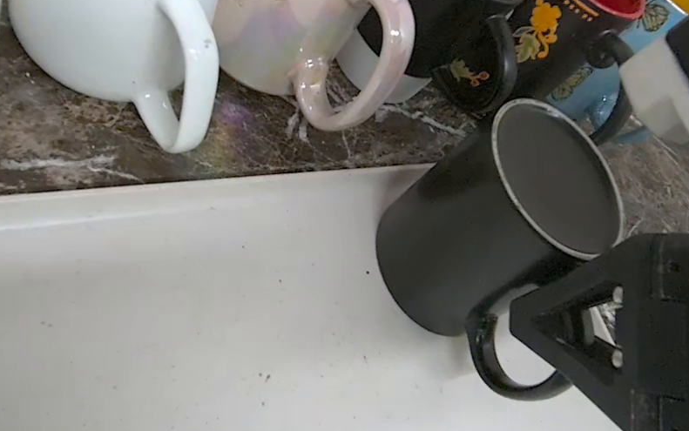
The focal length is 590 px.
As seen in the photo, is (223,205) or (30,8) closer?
(30,8)

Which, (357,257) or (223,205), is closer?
(223,205)

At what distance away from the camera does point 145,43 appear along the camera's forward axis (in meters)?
0.250

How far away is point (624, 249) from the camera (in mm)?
218

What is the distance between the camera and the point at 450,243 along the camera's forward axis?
0.275 meters

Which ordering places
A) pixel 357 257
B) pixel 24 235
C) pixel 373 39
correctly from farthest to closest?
pixel 373 39 > pixel 357 257 > pixel 24 235

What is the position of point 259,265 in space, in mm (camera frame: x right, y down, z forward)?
(-42, 22, 284)

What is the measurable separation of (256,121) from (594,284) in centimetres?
19.1

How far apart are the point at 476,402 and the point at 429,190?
0.363 ft

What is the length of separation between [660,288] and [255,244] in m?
0.173

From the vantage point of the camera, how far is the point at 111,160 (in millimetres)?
272

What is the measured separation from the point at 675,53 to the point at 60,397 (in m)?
0.255

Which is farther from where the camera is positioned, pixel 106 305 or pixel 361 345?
pixel 361 345

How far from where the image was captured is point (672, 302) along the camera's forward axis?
0.190 m

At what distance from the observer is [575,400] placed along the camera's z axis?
0.351 m

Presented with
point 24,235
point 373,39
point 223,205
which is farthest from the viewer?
point 373,39

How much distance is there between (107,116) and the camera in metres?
0.281

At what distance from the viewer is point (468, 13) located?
31.6 cm

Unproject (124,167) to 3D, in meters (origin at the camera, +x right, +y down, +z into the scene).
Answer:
(-0.106, -0.022, 0.274)

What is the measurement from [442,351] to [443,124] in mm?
159

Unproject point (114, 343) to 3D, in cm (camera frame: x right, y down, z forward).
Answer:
(-9.4, 4.8, 23.5)

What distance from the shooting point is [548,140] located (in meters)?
0.273

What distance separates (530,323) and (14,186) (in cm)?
22.9
